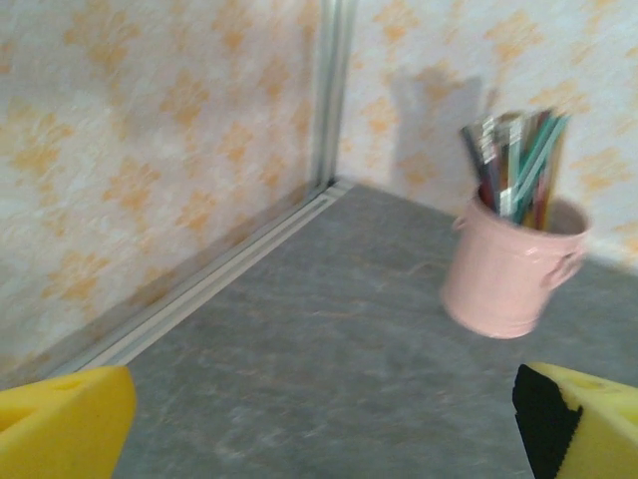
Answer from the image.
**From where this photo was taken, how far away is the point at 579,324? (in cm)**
around 38.6 centimetres

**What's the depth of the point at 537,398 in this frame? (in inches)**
around 3.3 inches

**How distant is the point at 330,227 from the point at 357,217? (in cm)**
around 4.8 centimetres

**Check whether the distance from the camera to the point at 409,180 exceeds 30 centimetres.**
yes

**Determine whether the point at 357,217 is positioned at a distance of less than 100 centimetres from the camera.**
yes

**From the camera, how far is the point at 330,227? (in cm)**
around 50.4 centimetres

